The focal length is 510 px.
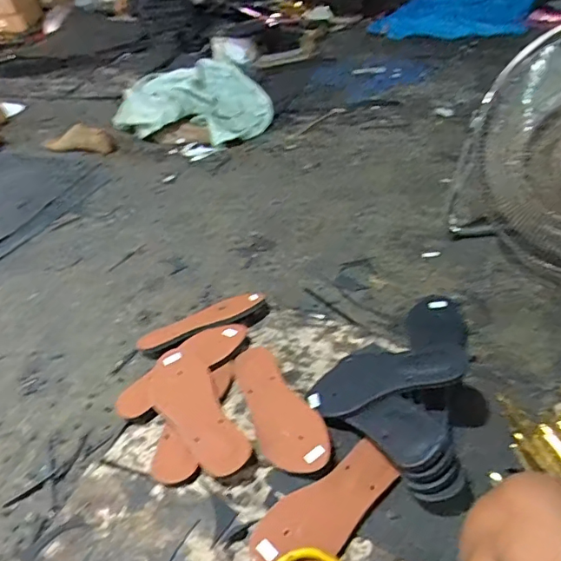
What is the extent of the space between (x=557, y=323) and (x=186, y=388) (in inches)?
26.09

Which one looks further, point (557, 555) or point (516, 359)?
point (516, 359)

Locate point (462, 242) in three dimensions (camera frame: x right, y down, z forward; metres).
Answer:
(0.395, -0.082, 1.113)

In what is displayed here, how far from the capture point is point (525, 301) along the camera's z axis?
0.97 meters

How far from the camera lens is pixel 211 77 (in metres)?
1.83

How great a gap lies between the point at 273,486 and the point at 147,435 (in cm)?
21.4

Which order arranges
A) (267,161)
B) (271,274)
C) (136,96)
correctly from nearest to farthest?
(271,274) → (267,161) → (136,96)

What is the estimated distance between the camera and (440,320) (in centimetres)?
91.4

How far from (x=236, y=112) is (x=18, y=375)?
124.3 cm

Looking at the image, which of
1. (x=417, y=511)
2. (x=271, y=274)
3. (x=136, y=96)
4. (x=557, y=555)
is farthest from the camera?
(x=136, y=96)

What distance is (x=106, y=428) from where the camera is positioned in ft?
2.66

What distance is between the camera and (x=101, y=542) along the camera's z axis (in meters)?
0.66

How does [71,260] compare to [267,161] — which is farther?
[267,161]

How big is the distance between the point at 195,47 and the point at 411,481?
2155 millimetres

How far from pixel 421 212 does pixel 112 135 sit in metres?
1.09

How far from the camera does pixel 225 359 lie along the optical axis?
0.85 m

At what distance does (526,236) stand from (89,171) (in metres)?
1.22

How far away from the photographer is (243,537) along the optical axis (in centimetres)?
65.7

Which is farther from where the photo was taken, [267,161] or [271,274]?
[267,161]

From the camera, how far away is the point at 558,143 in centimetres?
83.8

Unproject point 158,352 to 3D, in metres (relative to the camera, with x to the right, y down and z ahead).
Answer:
(-0.222, 0.130, 0.930)

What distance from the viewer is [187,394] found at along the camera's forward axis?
31.00 inches

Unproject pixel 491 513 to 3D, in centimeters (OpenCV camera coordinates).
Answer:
(21.0, 23.2, 51.0)
